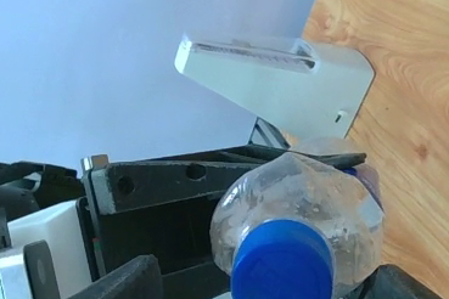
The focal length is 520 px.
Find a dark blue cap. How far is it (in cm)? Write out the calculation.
Position in the image: (282, 274)
Endpoints: (231, 276), (332, 276)
Apparent span = 332 - 231 = 101 px
True span ≈ 2.8 cm
Distance = focal length · true span / apparent span = 520 · 2.8 / 101 = 14.4 cm
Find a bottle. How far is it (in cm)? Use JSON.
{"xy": [297, 237], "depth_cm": 14.6}
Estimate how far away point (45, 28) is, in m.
0.670
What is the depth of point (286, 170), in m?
0.197
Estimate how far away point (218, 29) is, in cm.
73.4
